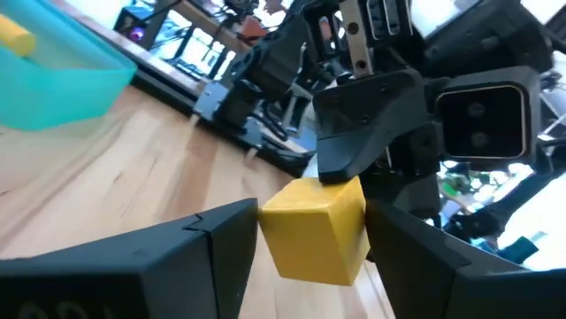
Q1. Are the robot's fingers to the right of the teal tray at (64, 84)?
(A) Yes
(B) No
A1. A

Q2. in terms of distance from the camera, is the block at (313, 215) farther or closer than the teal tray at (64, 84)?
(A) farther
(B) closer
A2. B

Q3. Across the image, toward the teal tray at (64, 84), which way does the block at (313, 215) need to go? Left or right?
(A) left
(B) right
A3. A

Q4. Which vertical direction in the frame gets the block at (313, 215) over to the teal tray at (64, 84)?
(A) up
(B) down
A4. A

